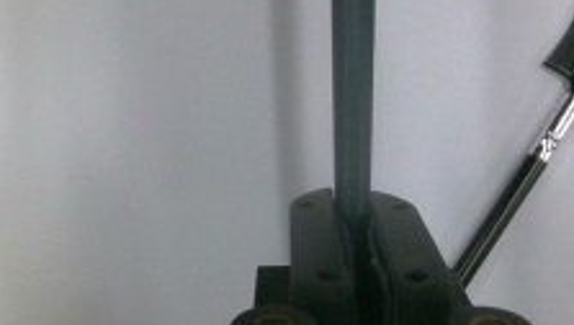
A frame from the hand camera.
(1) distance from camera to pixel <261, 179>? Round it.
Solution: 16 cm.
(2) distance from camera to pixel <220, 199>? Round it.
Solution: 16 cm.
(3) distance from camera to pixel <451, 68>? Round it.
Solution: 16 cm.
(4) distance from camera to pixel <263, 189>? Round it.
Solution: 16 cm.
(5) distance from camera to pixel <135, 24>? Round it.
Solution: 17 cm.
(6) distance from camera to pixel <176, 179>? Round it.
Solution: 16 cm.
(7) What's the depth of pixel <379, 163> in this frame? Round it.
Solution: 16 cm.
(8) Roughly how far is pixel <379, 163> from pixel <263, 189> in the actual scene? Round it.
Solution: 3 cm.
